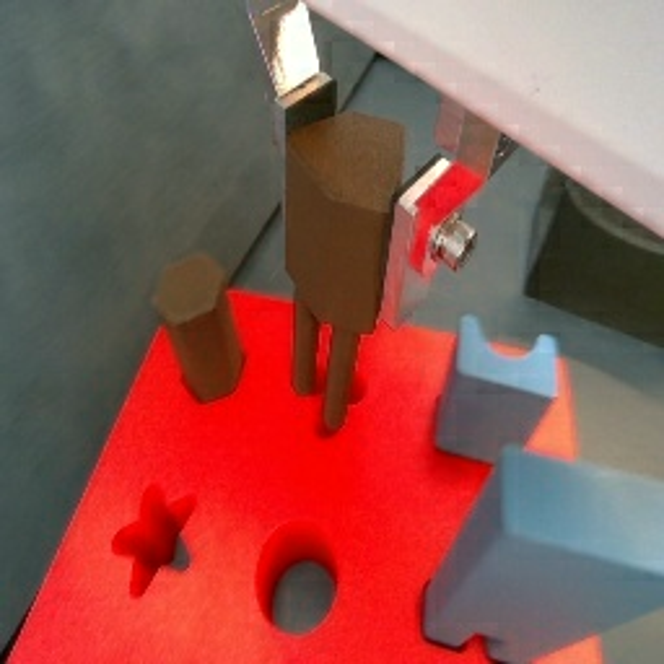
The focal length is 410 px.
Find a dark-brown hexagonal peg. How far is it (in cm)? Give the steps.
Location: (193, 302)
Endpoints: (171, 340), (231, 316)
Apparent size = √((231 − 171)² + (340 − 316)²) = 65 px
Real size ≈ 2.9 cm
Distance = focal length × real size / apparent size = 410 × 2.9 / 65 = 18.3 cm
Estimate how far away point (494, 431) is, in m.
0.177
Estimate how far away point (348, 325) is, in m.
0.147
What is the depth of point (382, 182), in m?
0.126
